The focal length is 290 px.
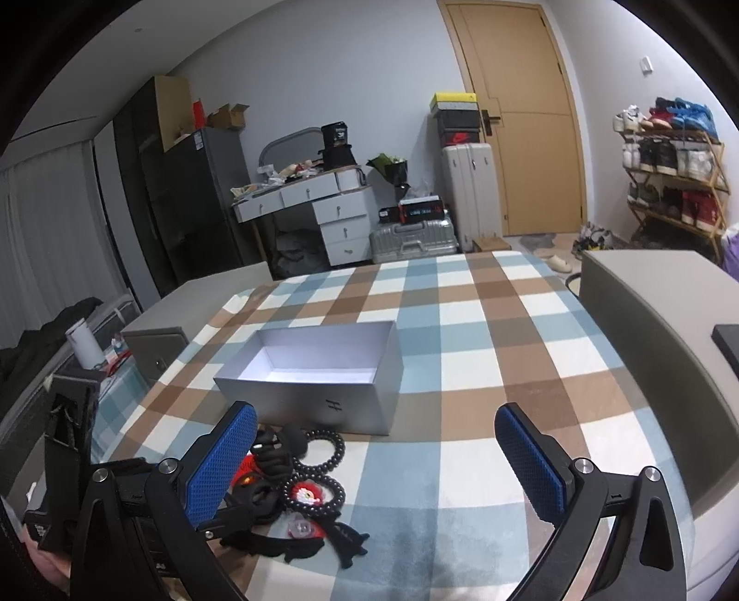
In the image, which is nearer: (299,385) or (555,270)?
(299,385)

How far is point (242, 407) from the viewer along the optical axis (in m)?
0.10

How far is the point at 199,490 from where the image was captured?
60mm

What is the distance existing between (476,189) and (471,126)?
42.5 centimetres

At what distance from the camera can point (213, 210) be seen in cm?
174.6

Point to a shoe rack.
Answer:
[670, 176]

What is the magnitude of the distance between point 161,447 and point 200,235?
2.16 m

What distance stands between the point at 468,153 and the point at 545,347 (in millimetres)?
1488

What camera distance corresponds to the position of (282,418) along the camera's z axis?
0.26 meters

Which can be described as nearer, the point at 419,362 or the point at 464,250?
the point at 419,362

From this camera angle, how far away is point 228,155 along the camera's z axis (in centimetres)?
174.3

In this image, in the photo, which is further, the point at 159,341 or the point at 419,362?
the point at 159,341

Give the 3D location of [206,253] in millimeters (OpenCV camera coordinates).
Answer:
(-1388, -553, 1960)

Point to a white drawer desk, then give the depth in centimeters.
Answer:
[324, 208], 169.9 centimeters

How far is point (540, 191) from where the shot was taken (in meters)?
1.80

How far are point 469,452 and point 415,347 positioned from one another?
0.539 feet

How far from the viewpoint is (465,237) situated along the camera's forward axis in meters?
1.62

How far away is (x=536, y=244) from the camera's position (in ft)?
5.87

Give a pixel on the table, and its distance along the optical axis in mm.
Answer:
(485, 324), 358 mm

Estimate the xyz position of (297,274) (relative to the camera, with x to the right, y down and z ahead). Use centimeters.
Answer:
(-58.3, -34.2, 200.1)
